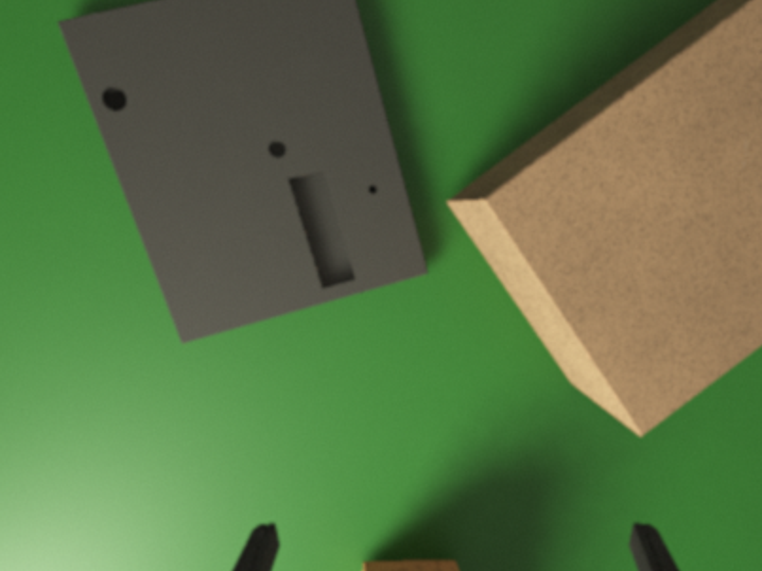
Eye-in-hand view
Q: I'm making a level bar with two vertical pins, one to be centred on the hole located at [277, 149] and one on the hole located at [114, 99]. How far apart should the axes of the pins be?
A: 3 in
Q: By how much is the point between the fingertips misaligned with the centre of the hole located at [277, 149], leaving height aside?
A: 4 in
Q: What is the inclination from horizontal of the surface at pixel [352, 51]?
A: 0 deg
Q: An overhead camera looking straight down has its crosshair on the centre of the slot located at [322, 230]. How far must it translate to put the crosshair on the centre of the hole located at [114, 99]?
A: 4 in
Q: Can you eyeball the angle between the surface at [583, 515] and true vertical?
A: 90 deg
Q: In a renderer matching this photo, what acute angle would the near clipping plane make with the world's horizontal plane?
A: 9 deg
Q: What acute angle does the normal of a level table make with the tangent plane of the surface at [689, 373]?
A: 90 deg
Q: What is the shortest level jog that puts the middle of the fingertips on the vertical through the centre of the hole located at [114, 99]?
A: 7 in
